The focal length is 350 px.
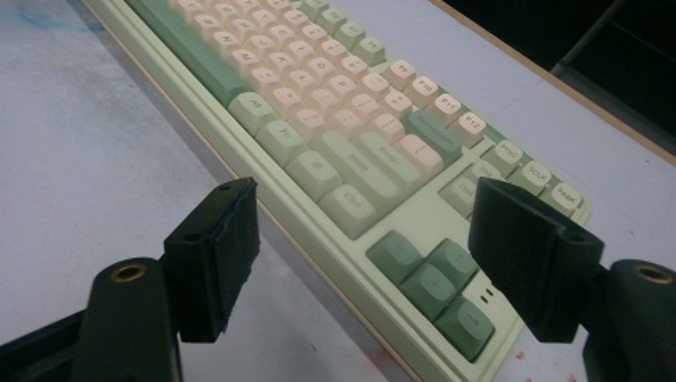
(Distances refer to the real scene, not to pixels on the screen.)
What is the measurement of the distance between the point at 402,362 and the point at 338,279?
1.60 inches

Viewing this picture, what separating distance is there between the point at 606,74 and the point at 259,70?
1.622 m

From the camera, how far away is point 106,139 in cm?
16.8

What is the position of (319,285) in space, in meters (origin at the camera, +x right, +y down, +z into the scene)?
(-0.008, 0.042, 0.154)

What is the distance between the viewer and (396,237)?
14.9cm

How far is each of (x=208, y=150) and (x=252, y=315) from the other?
0.091 m

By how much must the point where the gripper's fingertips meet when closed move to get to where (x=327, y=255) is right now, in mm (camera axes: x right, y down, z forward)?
(-13, 21, 33)

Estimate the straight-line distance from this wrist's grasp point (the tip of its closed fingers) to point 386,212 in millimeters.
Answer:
49

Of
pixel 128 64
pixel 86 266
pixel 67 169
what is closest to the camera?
pixel 86 266

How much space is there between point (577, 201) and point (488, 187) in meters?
0.128

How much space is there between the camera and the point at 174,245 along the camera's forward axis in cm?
6.6

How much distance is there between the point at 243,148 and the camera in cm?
16.5

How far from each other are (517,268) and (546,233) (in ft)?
0.042

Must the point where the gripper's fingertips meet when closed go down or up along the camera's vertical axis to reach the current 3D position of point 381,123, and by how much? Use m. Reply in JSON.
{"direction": "up", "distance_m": 0.044}

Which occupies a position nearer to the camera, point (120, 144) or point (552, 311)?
point (552, 311)

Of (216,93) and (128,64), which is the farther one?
(128,64)

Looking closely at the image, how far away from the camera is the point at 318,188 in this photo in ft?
0.506

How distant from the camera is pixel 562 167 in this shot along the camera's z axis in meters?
0.284

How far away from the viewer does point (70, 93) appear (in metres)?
0.179

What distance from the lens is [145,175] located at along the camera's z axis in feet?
0.531

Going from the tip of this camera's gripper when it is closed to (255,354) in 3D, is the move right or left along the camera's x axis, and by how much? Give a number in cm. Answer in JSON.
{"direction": "left", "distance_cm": 3.9}

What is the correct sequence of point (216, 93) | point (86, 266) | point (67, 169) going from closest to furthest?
1. point (86, 266)
2. point (67, 169)
3. point (216, 93)

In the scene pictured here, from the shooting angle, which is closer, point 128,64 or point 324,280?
point 324,280

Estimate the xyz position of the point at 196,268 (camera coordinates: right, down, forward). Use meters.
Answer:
(-0.027, 0.015, 0.067)

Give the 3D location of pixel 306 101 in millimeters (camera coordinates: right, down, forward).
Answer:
(-17, -50, 191)

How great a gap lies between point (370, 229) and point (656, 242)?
0.247m

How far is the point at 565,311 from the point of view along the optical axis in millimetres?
73
